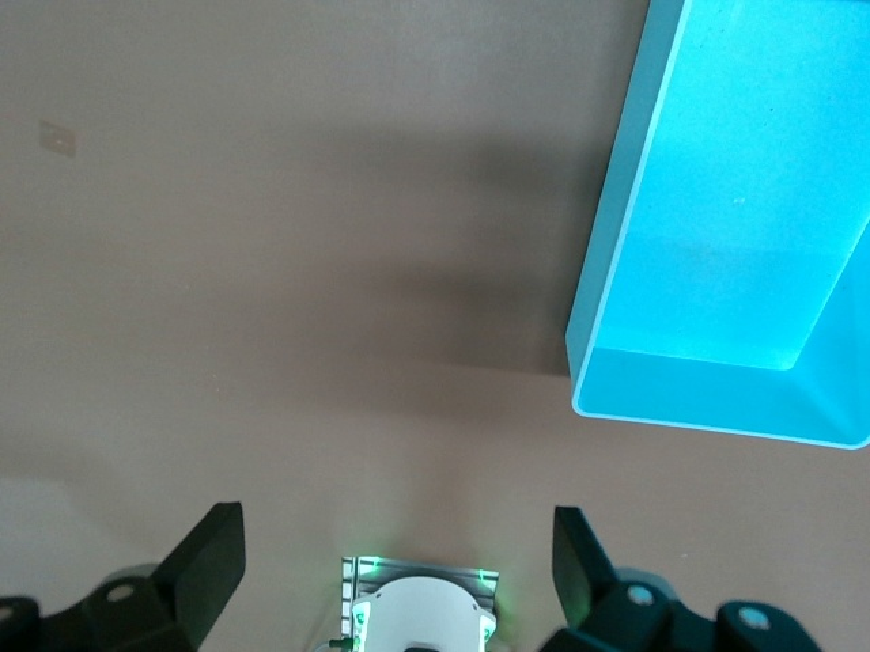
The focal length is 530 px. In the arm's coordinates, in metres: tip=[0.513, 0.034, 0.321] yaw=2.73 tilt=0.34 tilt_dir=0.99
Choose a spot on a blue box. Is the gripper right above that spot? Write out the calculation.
Blue box: pixel (721, 318)
Going straight down, the gripper lands at: (443, 233)
Offset right in the image ≈ 0.253 m
Offset up in the image ≈ -0.077 m
Image right, in the arm's axes = (cos(yaw), sin(yaw)) = (cos(2.73), sin(2.73)) = (-0.916, 0.400)
Image up, in the arm's axes = (-sin(yaw), cos(yaw)) = (-0.400, -0.916)
Move = offset right × image right + offset up × image up = 0.253 × (-0.916, 0.400) + (-0.077) × (-0.400, -0.916) = (-0.201, 0.172) m
Goal = tip + move = (0.513, 0.034) + (-0.201, 0.172) = (0.312, 0.206) m
Length of the move = √((-0.201)² + 0.172²) = 0.265 m
Lined up (within 0.02 m)? 0.265 ≥ 0.02, so no
